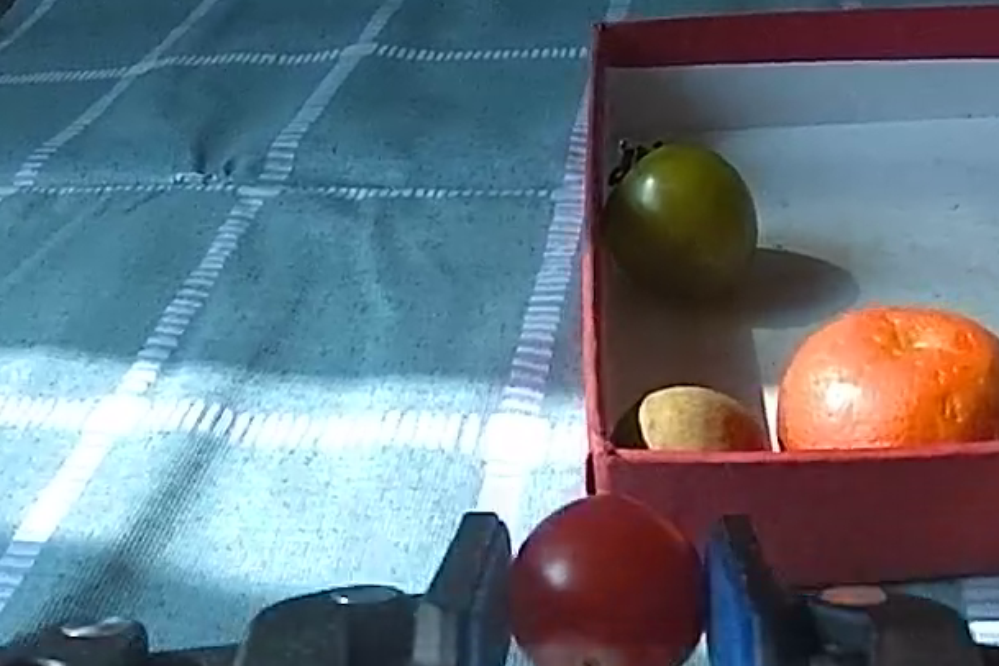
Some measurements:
**Question:** Hooking the green tomato at (684, 228) and towing it leftward across the picture would take it which way, away from the centre or toward the centre?
**Answer:** toward the centre

**Question:** For the green tomato at (684, 228) to be deleted by the crop, which half of the frame should be trimmed off, left or right?
**Answer:** right

**Question:** If pixel size alone were used to judge real size, would that method underestimate or overestimate the green tomato at (684, 228) relative to the red cherry tomato at (611, 583)?
**Answer:** underestimate

